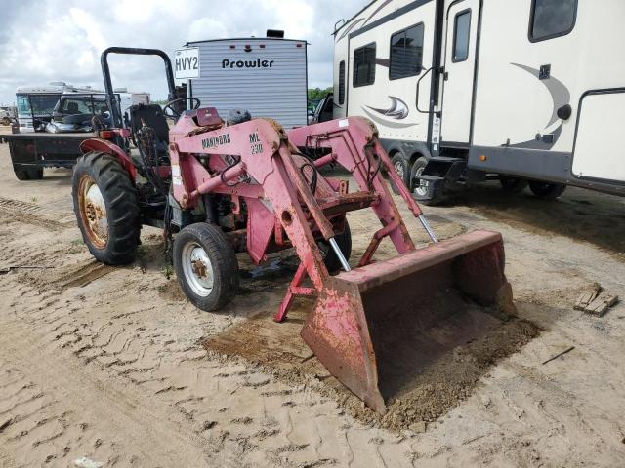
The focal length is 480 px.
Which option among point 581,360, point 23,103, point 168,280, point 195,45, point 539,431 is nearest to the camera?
point 539,431

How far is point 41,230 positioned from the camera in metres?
6.46

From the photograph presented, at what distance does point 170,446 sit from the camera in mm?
2342

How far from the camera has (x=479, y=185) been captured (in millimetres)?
9648

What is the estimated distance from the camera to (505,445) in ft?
7.66

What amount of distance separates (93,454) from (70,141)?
29.2 feet

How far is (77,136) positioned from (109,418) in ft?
28.2

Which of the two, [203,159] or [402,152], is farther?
[402,152]

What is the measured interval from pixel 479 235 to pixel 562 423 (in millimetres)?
1332

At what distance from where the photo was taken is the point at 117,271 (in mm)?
4793

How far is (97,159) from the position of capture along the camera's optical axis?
4.68 meters

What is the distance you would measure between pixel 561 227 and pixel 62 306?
6.02 metres

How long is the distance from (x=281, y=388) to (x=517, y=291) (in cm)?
248

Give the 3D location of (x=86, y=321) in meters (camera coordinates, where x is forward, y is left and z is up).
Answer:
(3.72, 1.75, -0.68)

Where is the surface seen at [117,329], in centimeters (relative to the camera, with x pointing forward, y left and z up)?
(358, 145, -71)

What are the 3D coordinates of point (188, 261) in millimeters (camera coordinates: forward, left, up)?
(3881, 999, -225)

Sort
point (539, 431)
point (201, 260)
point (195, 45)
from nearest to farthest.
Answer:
point (539, 431)
point (201, 260)
point (195, 45)

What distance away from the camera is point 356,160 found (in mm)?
3816

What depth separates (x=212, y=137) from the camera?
364 centimetres

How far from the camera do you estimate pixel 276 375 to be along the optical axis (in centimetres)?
291

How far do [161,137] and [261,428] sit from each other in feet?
12.0

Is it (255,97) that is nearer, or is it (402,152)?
(402,152)

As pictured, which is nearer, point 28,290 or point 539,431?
point 539,431
